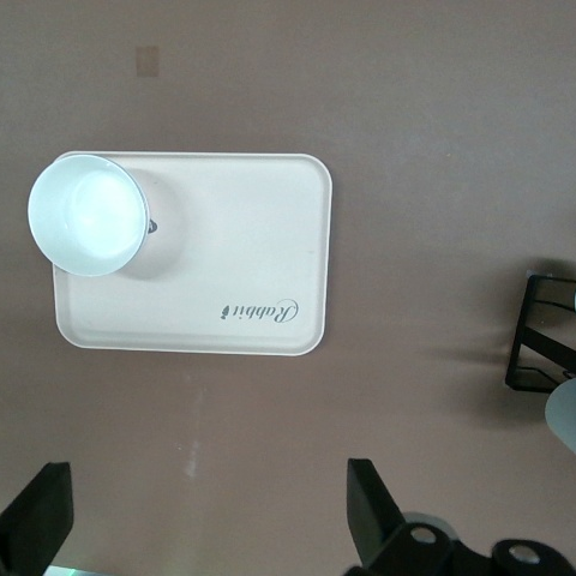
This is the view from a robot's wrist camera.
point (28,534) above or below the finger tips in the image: below
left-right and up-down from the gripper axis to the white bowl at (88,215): 156 mm left, 116 mm up
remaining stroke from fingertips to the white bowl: 350 mm
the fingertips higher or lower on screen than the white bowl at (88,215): lower
